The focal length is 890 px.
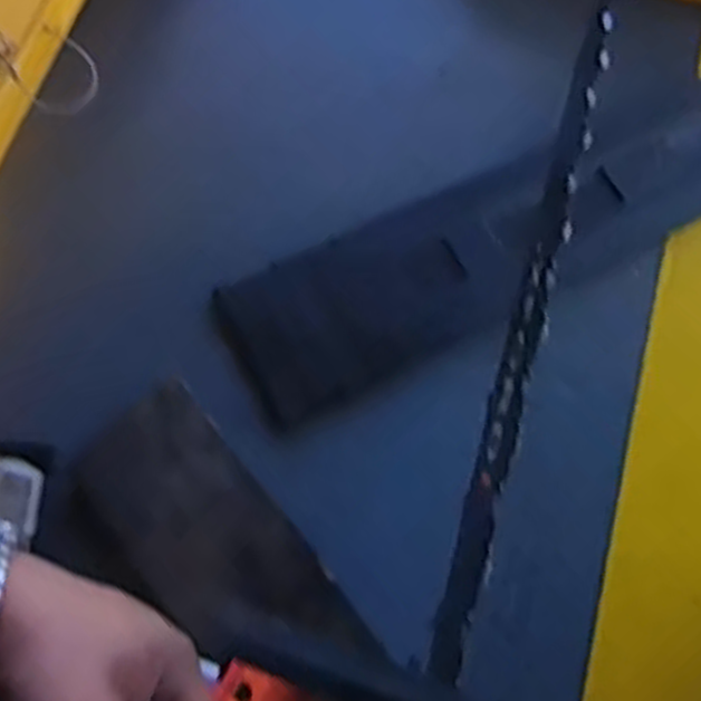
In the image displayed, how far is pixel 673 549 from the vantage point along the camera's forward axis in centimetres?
70.8

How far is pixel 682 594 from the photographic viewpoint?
69.5 centimetres

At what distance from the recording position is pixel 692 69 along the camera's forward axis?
2.720 feet

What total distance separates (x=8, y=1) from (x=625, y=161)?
1.740 feet

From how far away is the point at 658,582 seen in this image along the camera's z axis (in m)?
0.705

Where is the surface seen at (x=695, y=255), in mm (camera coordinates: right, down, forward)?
(269, -83, 774)

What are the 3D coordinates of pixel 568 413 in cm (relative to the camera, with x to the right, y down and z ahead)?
(15.5, 4.1, 71.9)

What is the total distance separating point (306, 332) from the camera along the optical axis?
2.301ft

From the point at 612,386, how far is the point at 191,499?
0.333 metres

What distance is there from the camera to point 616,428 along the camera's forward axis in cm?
73.1

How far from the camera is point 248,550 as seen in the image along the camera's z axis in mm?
652

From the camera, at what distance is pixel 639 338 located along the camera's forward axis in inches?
29.90

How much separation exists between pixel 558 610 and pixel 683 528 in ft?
0.392

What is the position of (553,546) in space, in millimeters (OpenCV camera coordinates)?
(131, 128, 674)

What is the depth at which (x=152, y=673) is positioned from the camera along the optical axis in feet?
1.291
